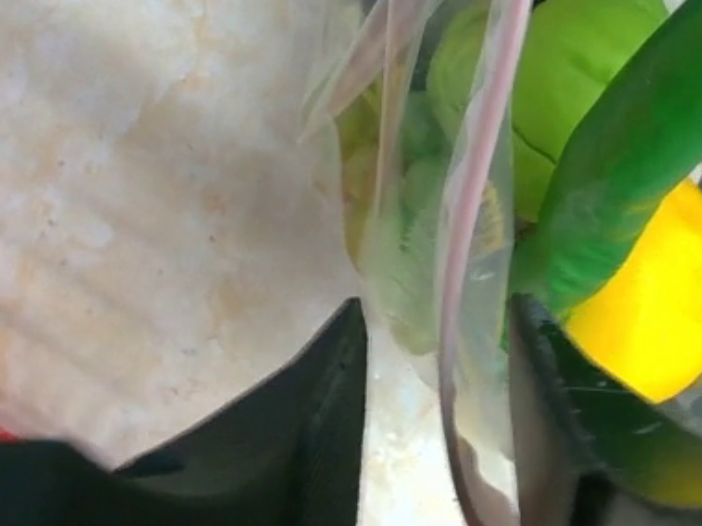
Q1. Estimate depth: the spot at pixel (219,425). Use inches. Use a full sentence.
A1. The distance from the camera to the spot at pixel (219,425) is 3.6 inches.

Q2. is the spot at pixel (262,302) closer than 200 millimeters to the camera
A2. No.

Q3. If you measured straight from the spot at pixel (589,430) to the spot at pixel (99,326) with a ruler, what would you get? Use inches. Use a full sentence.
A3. The spot at pixel (99,326) lies at a distance from the spot at pixel (589,430) of about 13.2 inches.

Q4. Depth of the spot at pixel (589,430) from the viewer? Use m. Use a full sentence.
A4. The spot at pixel (589,430) has a depth from the camera of 0.084 meters.

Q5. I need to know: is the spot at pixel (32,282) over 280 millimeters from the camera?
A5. Yes.

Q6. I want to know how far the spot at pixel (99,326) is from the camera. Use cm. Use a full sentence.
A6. The distance between the lens and the spot at pixel (99,326) is 38.8 centimeters.

